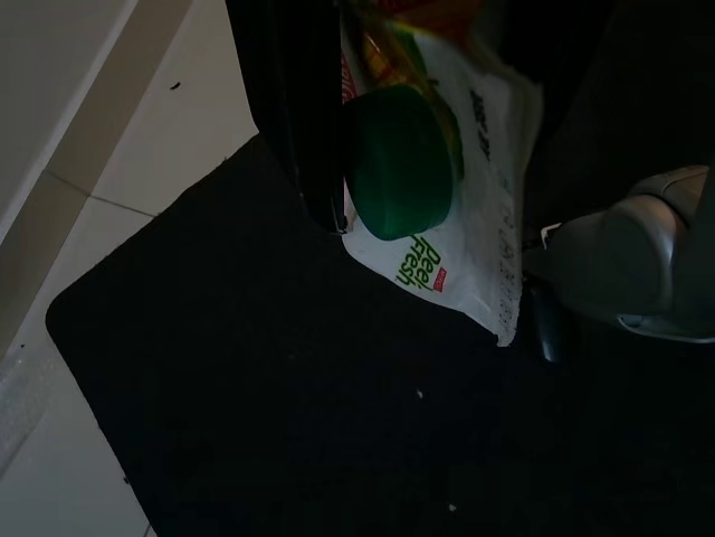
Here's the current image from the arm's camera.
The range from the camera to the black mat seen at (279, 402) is 0.589 m.
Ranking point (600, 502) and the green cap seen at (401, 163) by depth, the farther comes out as point (600, 502).
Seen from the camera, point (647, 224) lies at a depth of 0.246 m.
